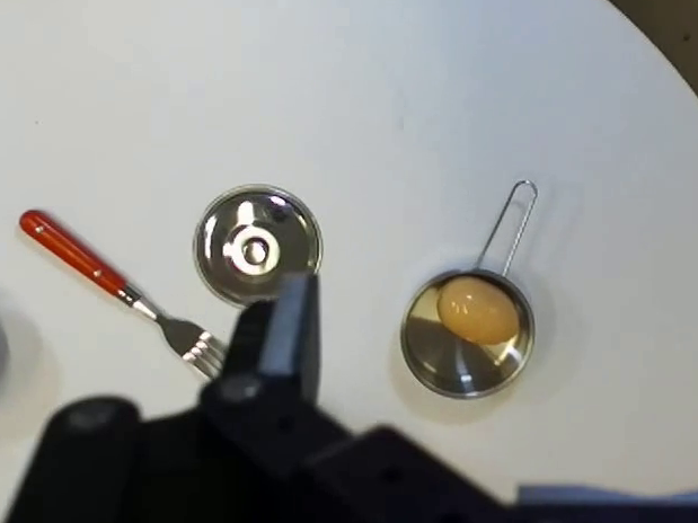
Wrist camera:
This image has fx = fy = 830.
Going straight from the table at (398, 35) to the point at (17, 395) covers 15.2in.
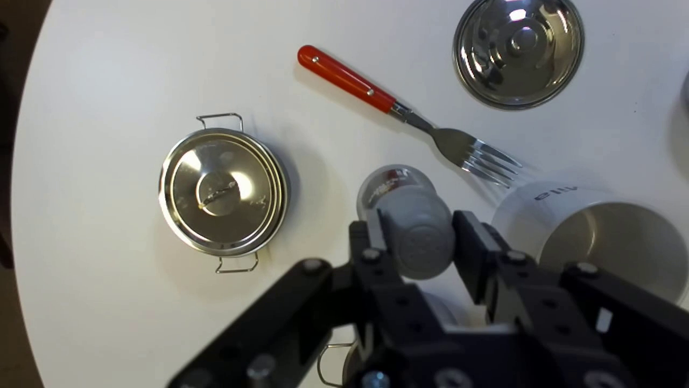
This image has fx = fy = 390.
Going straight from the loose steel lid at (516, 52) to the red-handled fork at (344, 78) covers 5.1in.
